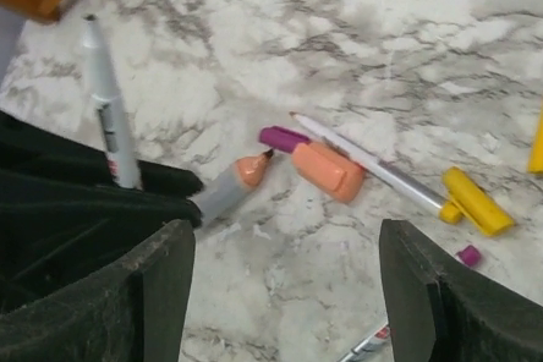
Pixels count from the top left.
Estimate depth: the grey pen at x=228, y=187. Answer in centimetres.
About 35.7 cm.
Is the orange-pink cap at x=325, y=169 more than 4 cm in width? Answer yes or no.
No
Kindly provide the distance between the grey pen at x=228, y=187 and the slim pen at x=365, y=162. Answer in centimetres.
About 10.4 cm.
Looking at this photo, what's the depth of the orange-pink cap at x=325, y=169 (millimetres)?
Roughly 307 mm from the viewpoint.
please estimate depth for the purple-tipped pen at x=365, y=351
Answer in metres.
Around 0.278 m.
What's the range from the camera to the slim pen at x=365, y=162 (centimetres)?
The camera is 30.1 cm from the slim pen at x=365, y=162.
